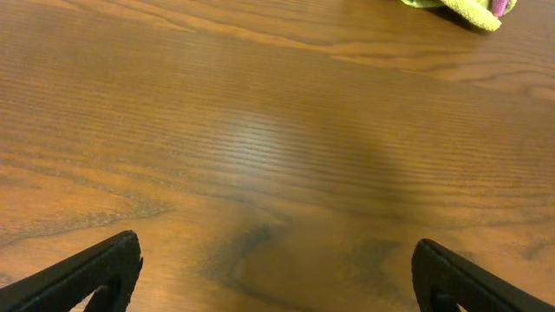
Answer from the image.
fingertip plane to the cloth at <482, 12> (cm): 28.7
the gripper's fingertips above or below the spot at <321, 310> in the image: above
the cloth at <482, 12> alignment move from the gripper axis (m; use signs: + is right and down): (0.235, -0.087)
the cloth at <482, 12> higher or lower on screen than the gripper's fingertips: higher
